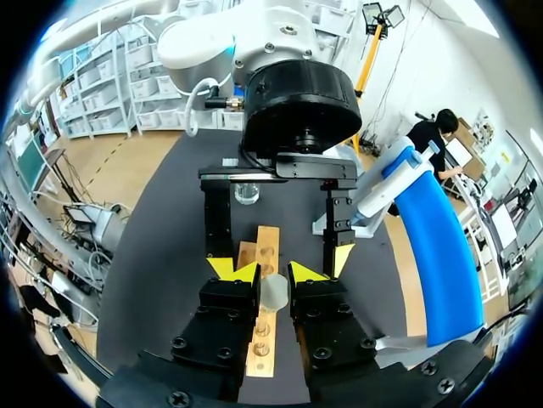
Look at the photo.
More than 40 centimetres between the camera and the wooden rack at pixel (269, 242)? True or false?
false

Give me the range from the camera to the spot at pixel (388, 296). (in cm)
around 30.7 centimetres

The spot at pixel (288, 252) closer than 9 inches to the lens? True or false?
false

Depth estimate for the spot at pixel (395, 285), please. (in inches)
around 12.8 inches

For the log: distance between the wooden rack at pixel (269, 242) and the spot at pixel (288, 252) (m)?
around 0.101 metres

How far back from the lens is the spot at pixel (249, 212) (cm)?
around 41.3 centimetres

